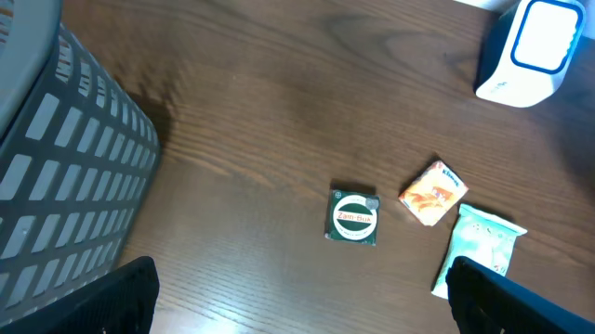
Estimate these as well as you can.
With the pale green packet at pixel [484, 233] as the destination, does the grey basket at pixel [79, 144] travel closer to the camera or farther from the camera? Farther
In terms of the image's left and right, which way does the grey basket at pixel [79, 144] go to reach the pale green packet at pixel [484, 233]? Right
Is a finger opening of 16 centimetres too small for the orange packet at pixel [437, 190]? Answer yes or no. No
In terms of the image's left and right, which way does the grey basket at pixel [79, 144] go to reach the orange packet at pixel [437, 190]? Right
